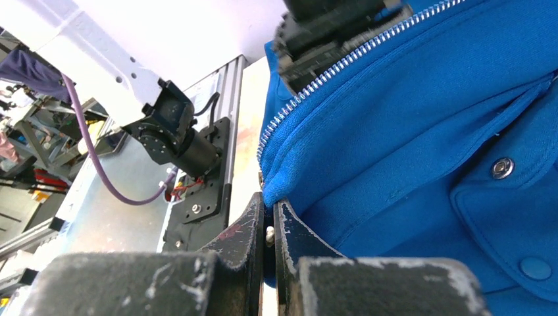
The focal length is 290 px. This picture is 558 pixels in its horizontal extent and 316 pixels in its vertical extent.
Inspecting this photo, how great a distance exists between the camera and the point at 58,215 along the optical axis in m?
0.717

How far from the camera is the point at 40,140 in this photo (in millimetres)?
2997

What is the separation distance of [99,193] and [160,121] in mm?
428

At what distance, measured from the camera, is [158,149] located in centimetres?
38.3

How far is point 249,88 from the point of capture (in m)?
0.554

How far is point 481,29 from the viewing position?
13.7cm

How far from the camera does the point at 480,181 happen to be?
21.2 cm

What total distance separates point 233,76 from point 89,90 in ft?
1.100

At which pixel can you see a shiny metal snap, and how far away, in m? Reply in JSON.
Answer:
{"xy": [502, 168], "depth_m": 0.204}

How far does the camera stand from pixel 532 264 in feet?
0.613

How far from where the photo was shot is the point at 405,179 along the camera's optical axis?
0.555 feet

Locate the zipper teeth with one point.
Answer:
(343, 66)

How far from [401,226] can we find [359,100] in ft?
0.411

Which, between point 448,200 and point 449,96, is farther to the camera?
point 448,200

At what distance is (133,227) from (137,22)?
42.0 centimetres

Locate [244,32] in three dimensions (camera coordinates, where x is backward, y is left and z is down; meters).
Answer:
(-0.617, 0.076, -0.277)

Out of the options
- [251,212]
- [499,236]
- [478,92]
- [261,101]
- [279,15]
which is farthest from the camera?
[279,15]

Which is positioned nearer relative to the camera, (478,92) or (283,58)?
(478,92)

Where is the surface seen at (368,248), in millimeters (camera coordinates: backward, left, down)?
(-203, -64, 63)
